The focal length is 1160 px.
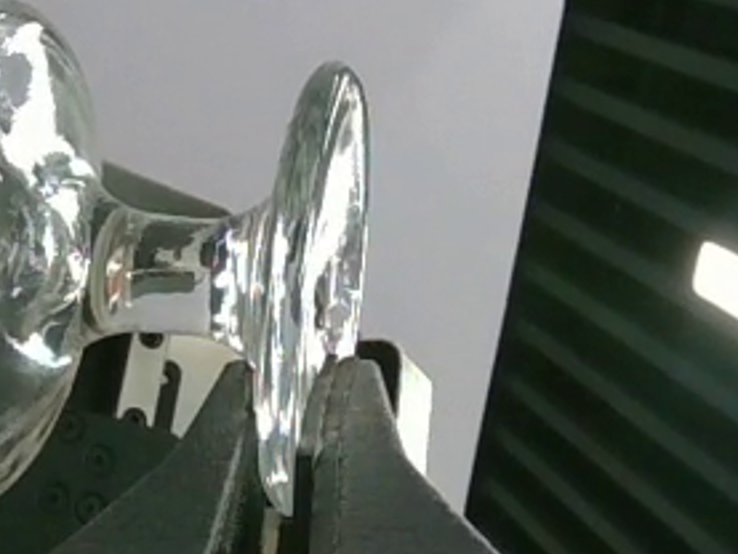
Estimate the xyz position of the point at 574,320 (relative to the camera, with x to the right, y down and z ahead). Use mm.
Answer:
(531, 111, 3018)

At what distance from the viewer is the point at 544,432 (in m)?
3.16

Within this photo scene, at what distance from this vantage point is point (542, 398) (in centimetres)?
316.3

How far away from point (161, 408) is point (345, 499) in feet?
0.59

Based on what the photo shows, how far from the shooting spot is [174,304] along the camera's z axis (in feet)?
0.48

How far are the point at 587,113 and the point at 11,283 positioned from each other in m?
2.81

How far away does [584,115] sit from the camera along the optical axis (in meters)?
2.85

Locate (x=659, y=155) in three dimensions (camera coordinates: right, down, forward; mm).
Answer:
(674, -285, 2687)

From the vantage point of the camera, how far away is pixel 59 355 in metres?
0.14

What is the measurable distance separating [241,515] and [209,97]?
28.67 inches

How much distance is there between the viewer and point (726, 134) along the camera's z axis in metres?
2.53

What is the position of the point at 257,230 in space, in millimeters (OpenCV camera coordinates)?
(-13, -6, 138)

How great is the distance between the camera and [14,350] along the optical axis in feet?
0.44

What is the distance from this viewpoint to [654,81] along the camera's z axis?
8.901 ft

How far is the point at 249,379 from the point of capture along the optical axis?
0.424 ft
